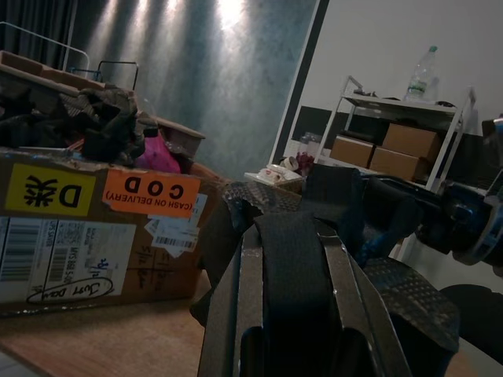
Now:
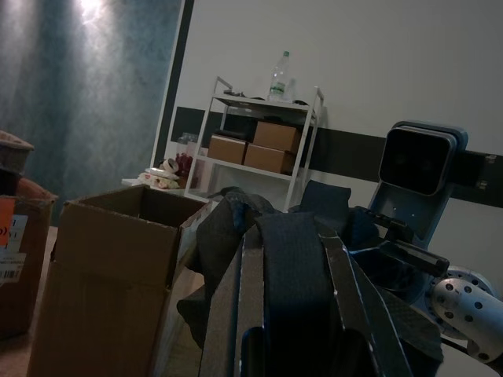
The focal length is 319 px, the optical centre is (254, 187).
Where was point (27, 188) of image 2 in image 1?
[200, 172]
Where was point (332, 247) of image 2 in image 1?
on the gripper
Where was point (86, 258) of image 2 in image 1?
hidden
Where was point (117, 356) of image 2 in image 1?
hidden
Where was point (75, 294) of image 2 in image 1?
hidden
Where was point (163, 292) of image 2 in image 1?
hidden
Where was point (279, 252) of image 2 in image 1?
on the gripper
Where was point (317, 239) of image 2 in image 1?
on the gripper
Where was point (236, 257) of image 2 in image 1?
on the gripper
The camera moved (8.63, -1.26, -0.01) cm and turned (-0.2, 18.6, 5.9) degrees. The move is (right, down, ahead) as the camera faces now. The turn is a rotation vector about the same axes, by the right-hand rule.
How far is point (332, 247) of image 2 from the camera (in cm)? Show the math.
Match in image 1: it moves with the camera, so can't triangulate
Estimated depth ≈ 8.4 cm
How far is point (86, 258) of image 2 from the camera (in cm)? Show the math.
Match in image 1: hidden, so can't triangulate
Estimated depth ≈ 30.8 cm
